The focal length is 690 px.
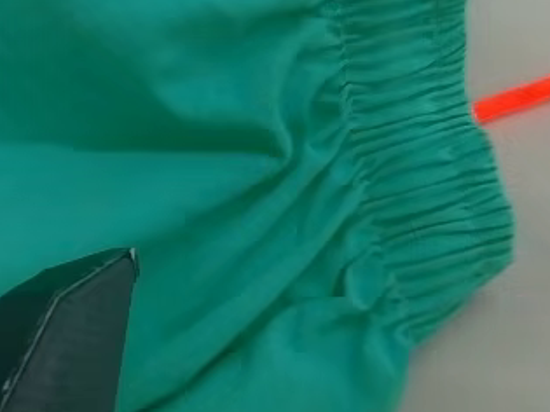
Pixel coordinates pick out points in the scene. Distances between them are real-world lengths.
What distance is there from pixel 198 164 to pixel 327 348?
0.039 metres

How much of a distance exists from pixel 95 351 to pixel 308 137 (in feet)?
0.211

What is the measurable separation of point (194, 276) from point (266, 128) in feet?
0.093

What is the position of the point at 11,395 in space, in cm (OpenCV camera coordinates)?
(-2.4, 1.7, 6.2)

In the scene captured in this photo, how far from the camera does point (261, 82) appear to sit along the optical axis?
4.75 inches

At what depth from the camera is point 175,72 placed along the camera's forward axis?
0.121m

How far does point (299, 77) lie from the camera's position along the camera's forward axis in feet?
0.426

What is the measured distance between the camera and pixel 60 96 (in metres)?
0.116

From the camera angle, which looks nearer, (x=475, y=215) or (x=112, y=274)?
(x=112, y=274)

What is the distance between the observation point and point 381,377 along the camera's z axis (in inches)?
4.53

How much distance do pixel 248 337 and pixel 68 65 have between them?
5.6 cm

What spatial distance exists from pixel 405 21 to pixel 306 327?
0.204 feet

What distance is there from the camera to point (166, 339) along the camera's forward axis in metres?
0.121

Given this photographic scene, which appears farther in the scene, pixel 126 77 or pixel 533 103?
pixel 533 103

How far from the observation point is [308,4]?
131 mm

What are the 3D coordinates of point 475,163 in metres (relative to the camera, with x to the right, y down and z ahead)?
(0.038, -0.008, 0.130)

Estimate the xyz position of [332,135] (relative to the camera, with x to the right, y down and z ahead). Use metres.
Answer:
(0.011, -0.014, 0.134)

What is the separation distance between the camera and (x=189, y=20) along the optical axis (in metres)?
0.123

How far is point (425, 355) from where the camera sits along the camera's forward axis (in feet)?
0.426

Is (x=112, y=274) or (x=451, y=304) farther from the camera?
(x=451, y=304)
